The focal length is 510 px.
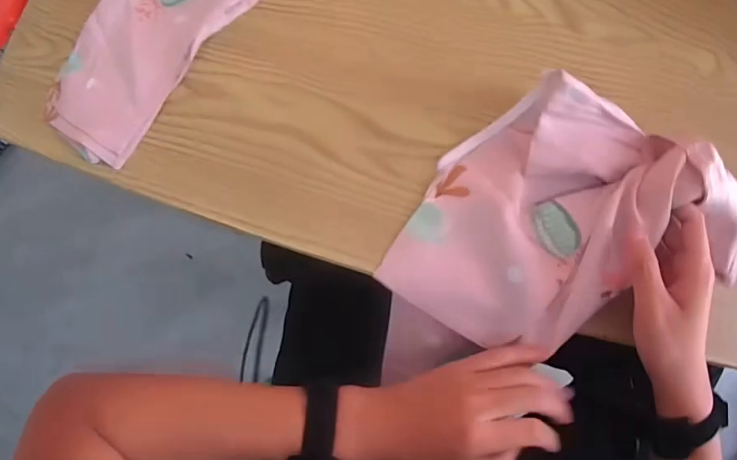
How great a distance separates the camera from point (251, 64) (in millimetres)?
440

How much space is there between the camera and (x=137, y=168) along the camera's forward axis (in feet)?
1.417

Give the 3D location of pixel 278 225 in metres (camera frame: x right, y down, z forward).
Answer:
(-0.072, -0.003, 0.408)

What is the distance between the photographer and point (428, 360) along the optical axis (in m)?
0.426

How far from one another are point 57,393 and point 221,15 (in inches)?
14.10

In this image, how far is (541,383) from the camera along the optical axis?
0.327 meters

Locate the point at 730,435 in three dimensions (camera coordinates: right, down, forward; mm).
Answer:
(887, 546, 968)

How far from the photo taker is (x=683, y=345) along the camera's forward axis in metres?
0.296

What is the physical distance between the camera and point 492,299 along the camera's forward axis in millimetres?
372

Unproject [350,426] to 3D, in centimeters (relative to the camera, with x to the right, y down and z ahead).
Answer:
(-1.4, 13.7, 33.7)

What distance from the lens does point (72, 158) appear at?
1.448ft

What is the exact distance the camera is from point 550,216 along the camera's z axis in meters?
0.369

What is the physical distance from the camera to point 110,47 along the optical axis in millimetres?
454

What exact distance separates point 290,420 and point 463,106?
0.280 metres
